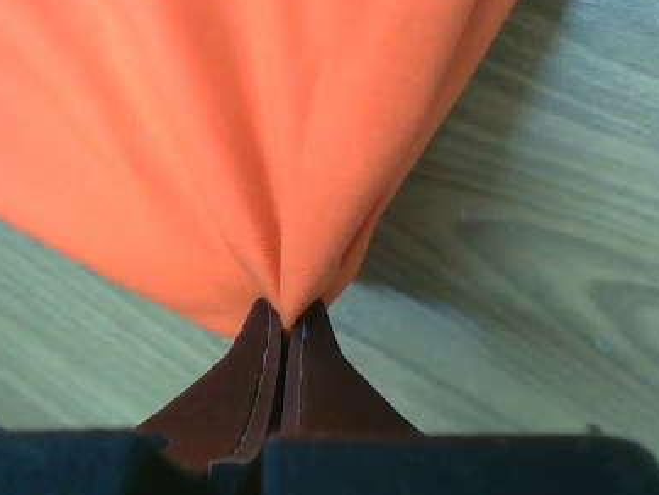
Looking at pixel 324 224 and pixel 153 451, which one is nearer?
pixel 153 451

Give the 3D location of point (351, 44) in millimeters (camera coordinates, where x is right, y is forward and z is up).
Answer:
(5, 148, 45)

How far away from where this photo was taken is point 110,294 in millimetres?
244

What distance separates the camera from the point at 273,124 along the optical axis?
15.6cm

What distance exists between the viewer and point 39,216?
0.609 ft

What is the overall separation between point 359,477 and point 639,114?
0.14 meters

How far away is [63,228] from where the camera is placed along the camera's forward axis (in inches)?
7.18

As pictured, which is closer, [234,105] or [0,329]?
[234,105]

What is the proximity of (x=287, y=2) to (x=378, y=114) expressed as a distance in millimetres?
38

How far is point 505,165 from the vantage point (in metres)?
0.17

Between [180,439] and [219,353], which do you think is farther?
[219,353]

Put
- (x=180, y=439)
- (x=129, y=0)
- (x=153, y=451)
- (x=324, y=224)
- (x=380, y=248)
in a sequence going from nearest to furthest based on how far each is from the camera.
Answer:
(x=153, y=451)
(x=180, y=439)
(x=324, y=224)
(x=129, y=0)
(x=380, y=248)

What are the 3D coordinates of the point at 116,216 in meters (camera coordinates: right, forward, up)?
(-0.056, 0.173, 0.008)

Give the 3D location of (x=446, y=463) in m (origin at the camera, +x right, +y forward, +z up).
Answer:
(0.006, 0.033, -0.011)

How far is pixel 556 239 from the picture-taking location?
0.16 meters

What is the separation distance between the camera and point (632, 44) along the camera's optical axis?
0.475 feet

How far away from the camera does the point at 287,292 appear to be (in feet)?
0.45

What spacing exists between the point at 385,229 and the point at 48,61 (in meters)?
0.10

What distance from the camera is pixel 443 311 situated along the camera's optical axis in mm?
183

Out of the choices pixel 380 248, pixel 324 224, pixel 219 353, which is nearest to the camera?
pixel 324 224

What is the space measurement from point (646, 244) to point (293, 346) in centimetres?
9.1

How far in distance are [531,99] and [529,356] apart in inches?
2.60

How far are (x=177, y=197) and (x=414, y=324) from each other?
0.07m
